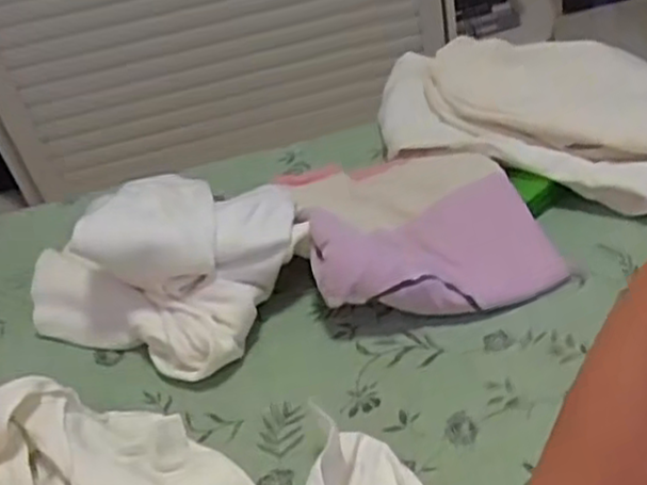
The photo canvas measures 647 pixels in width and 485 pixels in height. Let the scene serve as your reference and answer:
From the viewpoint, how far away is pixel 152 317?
904mm

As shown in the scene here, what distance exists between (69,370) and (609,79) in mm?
752

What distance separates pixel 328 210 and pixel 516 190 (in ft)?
0.772

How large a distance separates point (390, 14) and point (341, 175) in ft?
3.317

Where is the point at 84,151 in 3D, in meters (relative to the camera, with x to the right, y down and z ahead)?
(-0.514, -0.198, 1.796)

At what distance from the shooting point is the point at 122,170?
6.045ft

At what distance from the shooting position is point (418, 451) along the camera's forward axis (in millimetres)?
759

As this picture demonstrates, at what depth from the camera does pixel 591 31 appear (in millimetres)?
2589

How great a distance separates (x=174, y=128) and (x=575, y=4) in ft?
5.148

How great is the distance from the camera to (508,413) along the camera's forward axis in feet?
2.528

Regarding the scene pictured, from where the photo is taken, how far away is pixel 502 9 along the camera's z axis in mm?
2300

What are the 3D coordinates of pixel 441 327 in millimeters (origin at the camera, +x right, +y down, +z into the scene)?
(132, 95, 870)

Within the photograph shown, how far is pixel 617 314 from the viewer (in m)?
0.369

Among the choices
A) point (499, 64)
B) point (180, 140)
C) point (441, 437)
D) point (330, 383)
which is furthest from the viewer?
point (180, 140)

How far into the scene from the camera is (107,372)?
92.2cm

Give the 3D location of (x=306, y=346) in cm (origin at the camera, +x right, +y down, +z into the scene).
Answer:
(-1.7, 11.7, 89.8)

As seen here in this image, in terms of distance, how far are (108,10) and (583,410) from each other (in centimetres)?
152.2

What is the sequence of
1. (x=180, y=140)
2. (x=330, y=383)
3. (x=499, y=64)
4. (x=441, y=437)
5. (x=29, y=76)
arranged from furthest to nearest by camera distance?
(x=180, y=140), (x=29, y=76), (x=499, y=64), (x=330, y=383), (x=441, y=437)

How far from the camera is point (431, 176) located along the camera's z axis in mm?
1018

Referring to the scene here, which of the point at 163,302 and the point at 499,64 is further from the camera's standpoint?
the point at 499,64

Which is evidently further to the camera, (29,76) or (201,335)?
(29,76)

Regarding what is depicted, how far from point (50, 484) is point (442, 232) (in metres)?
0.483

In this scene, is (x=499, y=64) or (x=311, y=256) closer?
(x=311, y=256)
